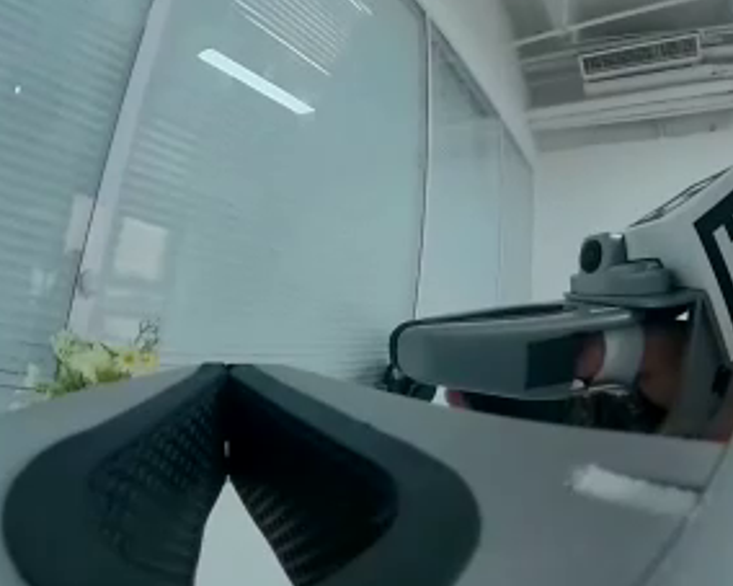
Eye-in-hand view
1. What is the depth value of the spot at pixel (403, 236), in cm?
128cm or so.
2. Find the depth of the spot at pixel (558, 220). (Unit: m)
3.21m from the camera.
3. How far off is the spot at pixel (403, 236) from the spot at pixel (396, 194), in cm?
I get 14cm.
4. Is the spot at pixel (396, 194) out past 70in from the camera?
No.
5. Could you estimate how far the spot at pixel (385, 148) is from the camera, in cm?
Close to 114cm.
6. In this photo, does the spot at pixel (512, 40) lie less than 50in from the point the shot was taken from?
No.
